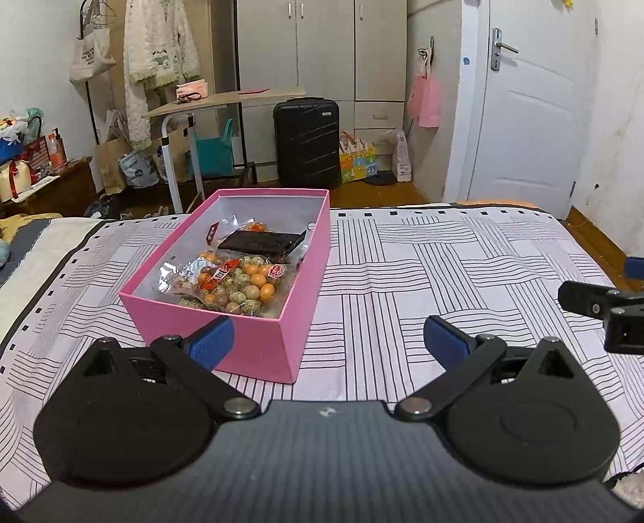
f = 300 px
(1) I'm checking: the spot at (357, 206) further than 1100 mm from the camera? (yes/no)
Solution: yes
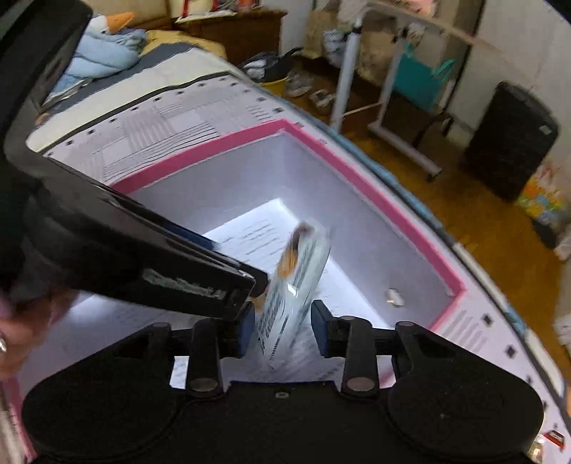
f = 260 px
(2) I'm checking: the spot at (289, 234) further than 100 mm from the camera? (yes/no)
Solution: yes
